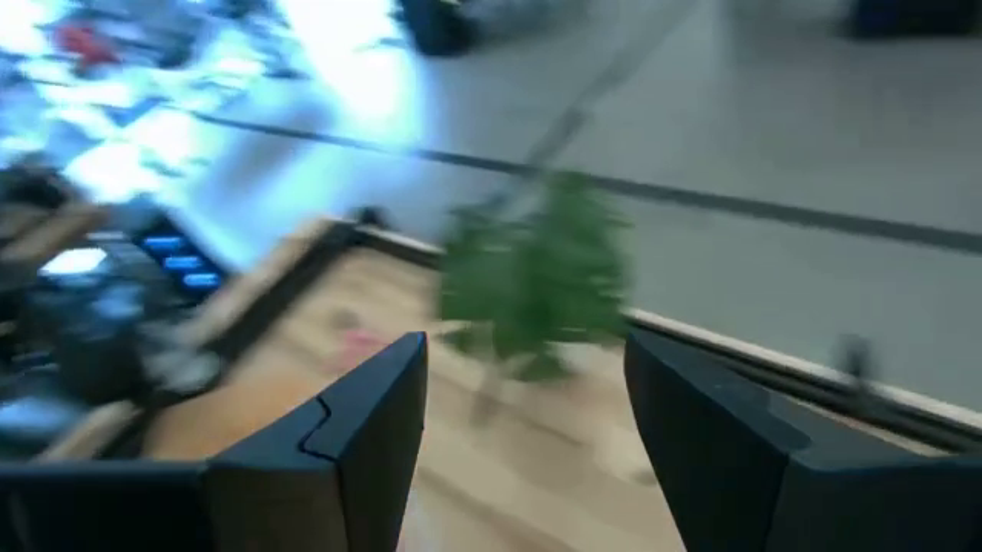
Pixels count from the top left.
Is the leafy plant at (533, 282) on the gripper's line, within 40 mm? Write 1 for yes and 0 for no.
0
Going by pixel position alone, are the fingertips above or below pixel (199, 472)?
Above.
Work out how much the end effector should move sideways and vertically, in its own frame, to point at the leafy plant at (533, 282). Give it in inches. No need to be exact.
Right by 1 in / down by 3 in.
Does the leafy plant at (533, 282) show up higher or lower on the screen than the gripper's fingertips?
Higher.
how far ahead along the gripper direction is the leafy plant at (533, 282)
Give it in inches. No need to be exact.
10 in.
